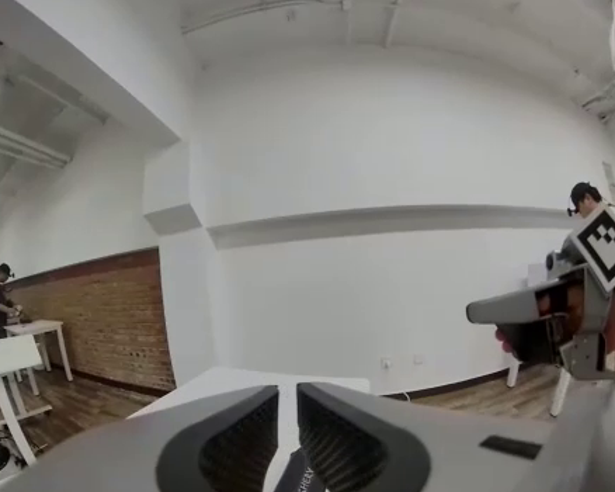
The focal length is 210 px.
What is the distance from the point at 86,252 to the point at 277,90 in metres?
2.266

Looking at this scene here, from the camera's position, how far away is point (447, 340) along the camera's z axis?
1429 millimetres

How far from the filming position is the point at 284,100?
1.497m

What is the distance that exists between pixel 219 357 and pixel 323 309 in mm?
818

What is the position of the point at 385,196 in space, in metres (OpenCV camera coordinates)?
(0.514, -0.334, 1.404)

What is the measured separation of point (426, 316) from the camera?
1453mm

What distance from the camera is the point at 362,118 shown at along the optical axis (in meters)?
1.475

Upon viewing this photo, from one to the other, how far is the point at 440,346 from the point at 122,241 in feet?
9.043

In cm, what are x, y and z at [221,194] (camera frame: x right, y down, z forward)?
(-58.7, -37.2, 140.2)

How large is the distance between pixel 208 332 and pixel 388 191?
1.531 m

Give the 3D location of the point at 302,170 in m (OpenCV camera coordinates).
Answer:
(-0.026, -0.504, 1.421)

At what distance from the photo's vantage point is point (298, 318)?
56.81 inches

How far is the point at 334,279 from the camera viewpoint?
4.872ft

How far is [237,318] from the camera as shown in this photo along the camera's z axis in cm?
143.9

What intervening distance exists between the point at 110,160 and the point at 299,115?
73.20 inches

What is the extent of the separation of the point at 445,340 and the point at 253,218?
66.72 inches

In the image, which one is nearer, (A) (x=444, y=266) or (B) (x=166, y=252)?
(B) (x=166, y=252)

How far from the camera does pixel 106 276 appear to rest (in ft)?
4.882

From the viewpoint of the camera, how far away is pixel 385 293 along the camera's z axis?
4.835ft
